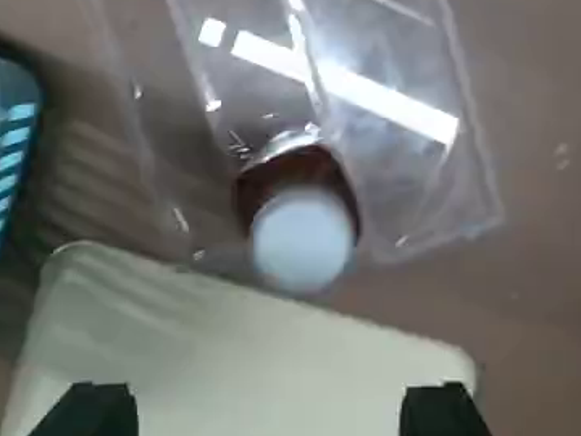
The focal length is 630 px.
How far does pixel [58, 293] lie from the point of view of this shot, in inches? I'd say 21.0 inches.
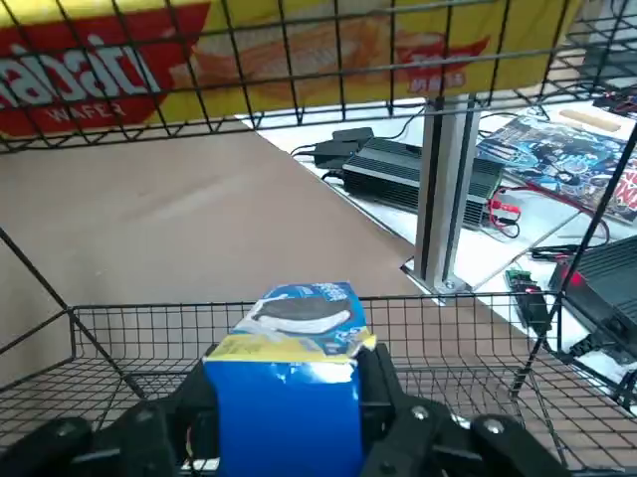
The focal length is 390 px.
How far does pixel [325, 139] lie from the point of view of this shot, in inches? I'd say 33.8 inches.
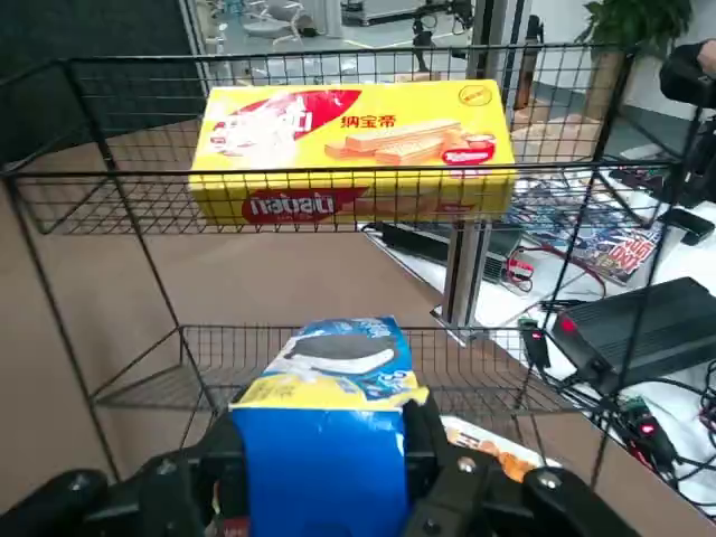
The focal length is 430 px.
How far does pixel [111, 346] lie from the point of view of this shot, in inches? I'd say 26.8 inches.
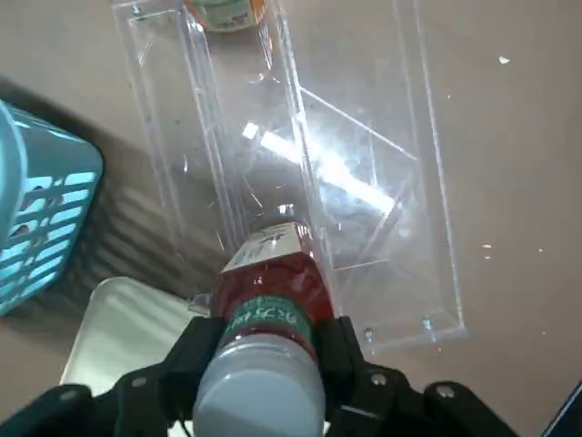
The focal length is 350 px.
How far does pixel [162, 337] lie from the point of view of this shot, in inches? I'd say 15.8 inches.
